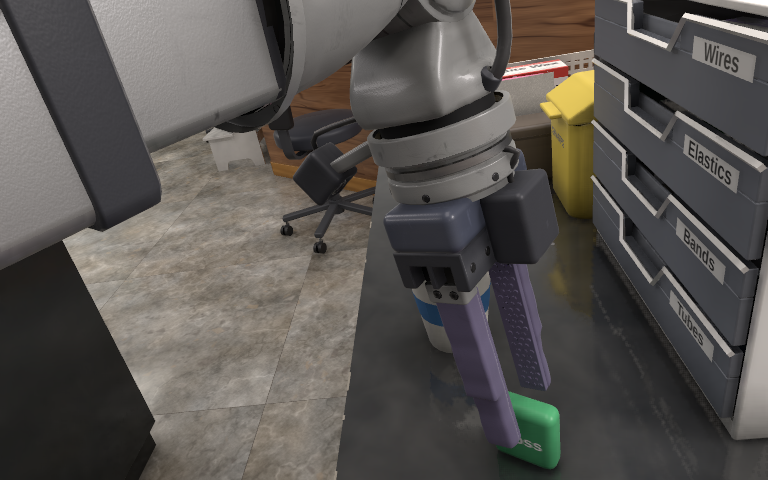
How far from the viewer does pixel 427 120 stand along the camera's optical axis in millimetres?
231

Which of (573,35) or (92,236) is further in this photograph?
(92,236)

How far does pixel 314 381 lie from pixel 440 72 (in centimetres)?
158.6

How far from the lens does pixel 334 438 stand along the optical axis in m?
1.483

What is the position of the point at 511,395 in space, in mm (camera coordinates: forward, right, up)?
(325, 76, -93)

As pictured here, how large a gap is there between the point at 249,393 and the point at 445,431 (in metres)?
1.456

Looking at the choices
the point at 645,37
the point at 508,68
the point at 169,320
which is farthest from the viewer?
the point at 169,320

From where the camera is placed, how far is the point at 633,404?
359 millimetres

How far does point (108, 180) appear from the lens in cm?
11.2

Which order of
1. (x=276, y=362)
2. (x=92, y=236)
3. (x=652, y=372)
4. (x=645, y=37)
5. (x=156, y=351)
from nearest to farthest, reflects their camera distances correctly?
(x=645, y=37) < (x=652, y=372) < (x=276, y=362) < (x=156, y=351) < (x=92, y=236)

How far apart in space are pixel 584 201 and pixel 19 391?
114.5cm

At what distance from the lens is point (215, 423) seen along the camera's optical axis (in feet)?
5.288

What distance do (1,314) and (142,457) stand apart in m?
0.624

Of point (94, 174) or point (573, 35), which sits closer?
point (94, 174)

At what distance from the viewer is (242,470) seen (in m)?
1.441

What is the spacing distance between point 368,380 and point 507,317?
0.149 metres

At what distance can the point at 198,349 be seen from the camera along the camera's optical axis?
76.90 inches

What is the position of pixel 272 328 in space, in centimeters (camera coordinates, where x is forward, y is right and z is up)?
(198.8, -40.8, -32.4)

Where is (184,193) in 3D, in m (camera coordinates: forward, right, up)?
(3.456, -1.270, 0.296)

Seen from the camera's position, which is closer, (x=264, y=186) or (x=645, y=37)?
(x=645, y=37)

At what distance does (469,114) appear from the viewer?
23.2 cm

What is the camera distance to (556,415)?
310mm

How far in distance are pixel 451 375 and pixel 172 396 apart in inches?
62.21
